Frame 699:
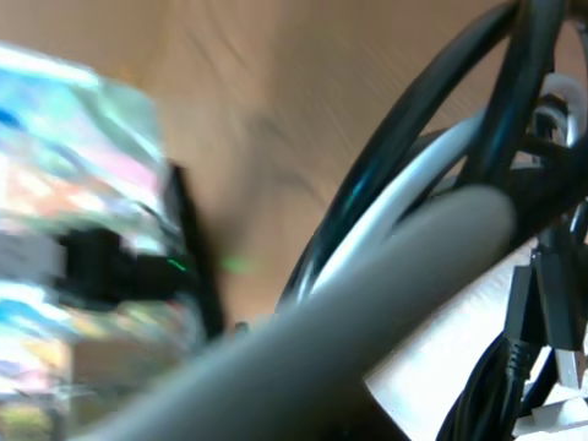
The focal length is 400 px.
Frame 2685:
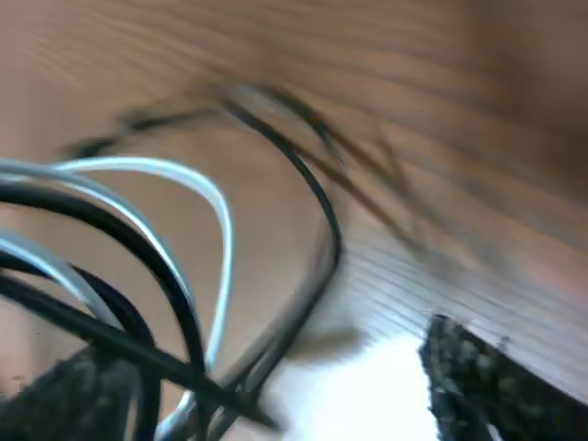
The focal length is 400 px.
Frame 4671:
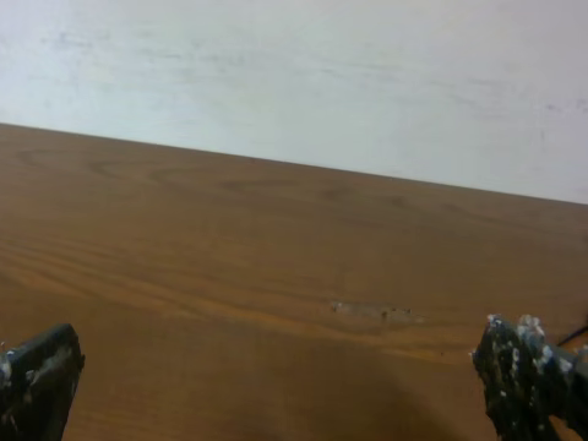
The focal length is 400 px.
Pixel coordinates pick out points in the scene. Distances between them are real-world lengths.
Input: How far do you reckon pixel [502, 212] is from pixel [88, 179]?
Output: Roughly 55.9 cm.
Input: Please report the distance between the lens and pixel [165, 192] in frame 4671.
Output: Roughly 50.6 cm.
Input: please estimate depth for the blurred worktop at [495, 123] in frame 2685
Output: Roughly 15.3 cm.
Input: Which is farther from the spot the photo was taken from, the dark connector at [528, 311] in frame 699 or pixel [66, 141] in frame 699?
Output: Pixel [66, 141] in frame 699.
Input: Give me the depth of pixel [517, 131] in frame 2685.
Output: Roughly 14.9 cm.
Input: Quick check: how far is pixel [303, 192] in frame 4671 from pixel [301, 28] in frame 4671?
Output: Roughly 21.8 cm.
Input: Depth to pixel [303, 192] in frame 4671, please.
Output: Roughly 54.3 cm.
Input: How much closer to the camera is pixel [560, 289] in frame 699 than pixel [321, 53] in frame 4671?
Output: 44.5 cm.
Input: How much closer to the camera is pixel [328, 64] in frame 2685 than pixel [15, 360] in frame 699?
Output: 121.6 cm.
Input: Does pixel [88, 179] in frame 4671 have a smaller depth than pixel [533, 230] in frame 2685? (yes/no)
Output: No.
